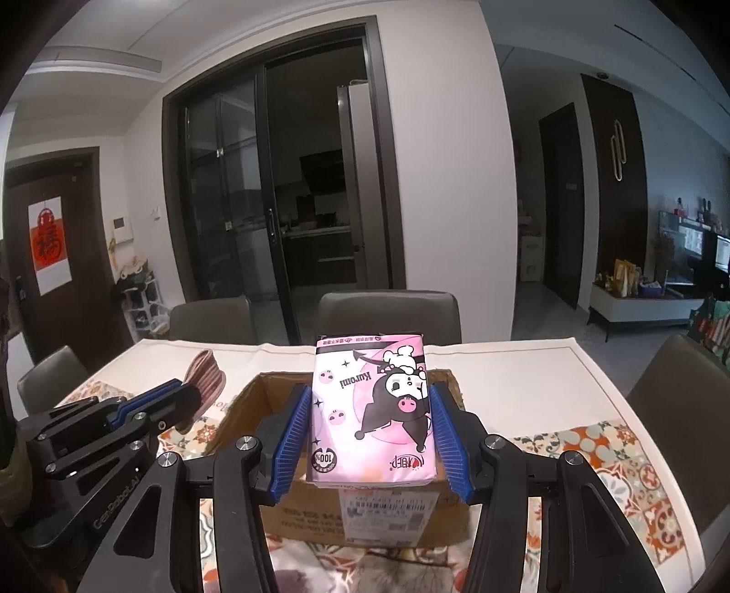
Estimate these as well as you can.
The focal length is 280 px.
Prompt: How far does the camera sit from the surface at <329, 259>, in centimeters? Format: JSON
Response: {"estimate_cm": 338.2}

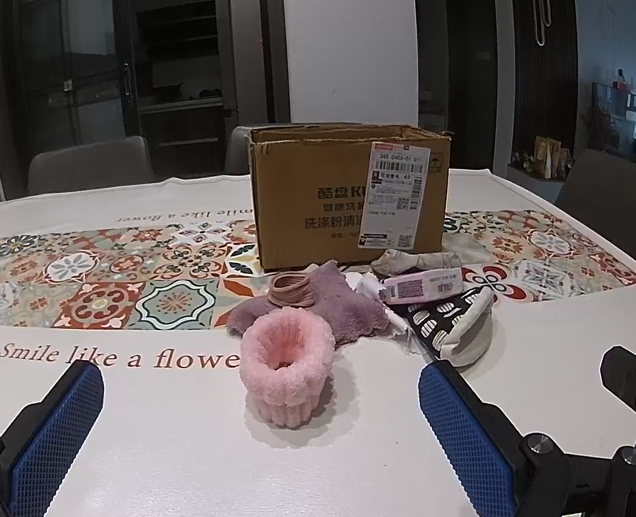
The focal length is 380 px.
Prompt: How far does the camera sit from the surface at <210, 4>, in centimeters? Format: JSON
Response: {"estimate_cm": 291.0}

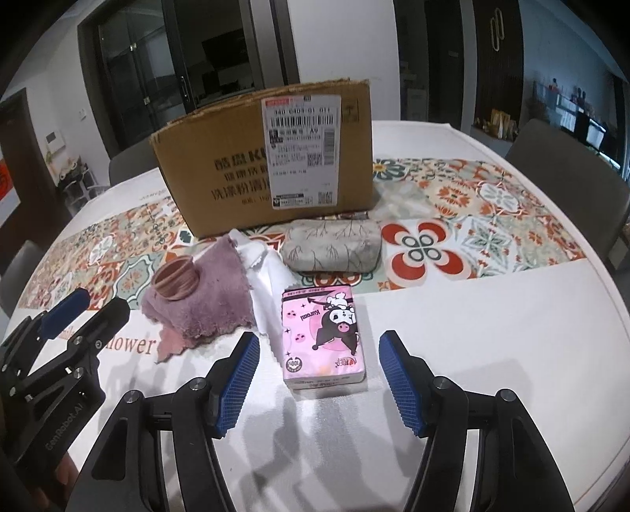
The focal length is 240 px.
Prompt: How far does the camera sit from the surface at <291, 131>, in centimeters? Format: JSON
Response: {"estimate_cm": 20.3}

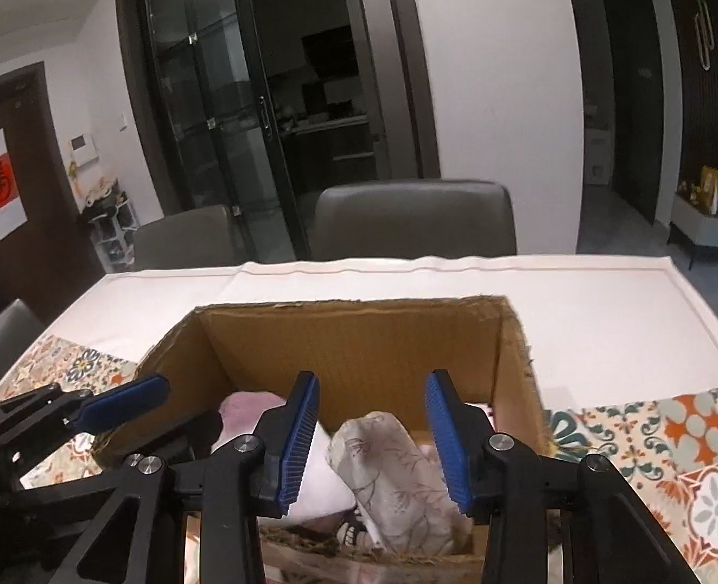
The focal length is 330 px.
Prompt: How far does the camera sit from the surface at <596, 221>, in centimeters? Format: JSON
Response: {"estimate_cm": 202.4}

